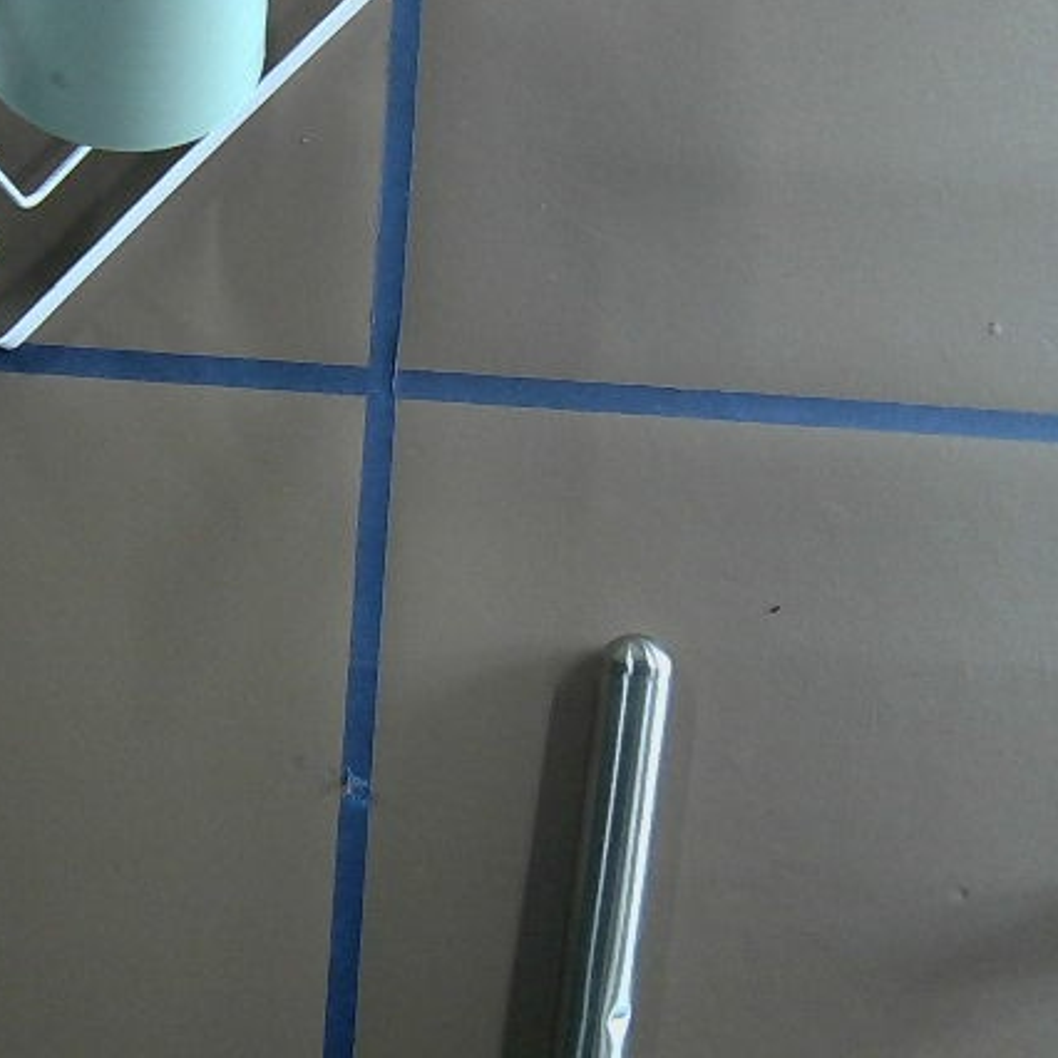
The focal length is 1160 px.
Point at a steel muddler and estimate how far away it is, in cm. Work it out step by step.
Pixel: (607, 848)
Edges: (582, 844), (651, 852)
Span in pixels = √((651 - 582)² + (852 - 844)²) = 69 px
Actual span ≈ 2.2 cm
Depth = focal length · actual span / span in pixels = 1160 · 2.2 / 69 = 37.0 cm
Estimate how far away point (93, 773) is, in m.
0.374
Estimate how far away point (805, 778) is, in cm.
38.3
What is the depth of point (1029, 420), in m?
0.389
